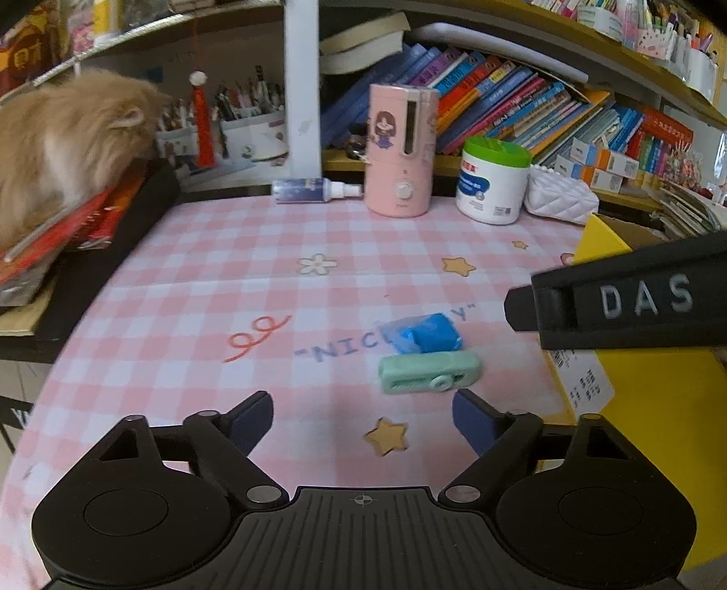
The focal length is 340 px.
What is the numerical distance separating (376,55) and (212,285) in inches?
15.06

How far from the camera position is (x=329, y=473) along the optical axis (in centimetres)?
18.0

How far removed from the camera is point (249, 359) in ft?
0.790

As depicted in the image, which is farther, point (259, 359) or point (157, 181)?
point (157, 181)

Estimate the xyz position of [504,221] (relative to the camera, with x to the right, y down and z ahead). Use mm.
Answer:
(184, -121, 412)

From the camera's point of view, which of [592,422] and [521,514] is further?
[592,422]

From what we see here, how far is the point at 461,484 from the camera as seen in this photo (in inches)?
2.49

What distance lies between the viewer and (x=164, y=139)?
1.729 feet

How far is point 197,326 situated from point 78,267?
7.44 inches

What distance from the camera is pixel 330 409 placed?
0.699 feet

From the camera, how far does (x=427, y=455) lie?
7.49 inches

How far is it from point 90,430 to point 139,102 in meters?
0.384

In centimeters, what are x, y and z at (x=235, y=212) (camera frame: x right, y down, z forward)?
(-17.9, -13.9, 42.8)

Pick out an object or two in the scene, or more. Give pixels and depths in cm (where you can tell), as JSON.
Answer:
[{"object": "box", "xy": [654, 400]}, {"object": "crumpled blue packet", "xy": [427, 338], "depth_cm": 23.1}, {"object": "pink checked table mat", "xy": [255, 254], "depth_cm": 34.7}]

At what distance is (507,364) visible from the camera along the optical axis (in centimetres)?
24.5

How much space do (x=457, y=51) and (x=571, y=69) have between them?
215mm

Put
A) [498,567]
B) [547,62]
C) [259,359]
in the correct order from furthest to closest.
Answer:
1. [547,62]
2. [259,359]
3. [498,567]

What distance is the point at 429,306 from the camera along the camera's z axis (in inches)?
11.49
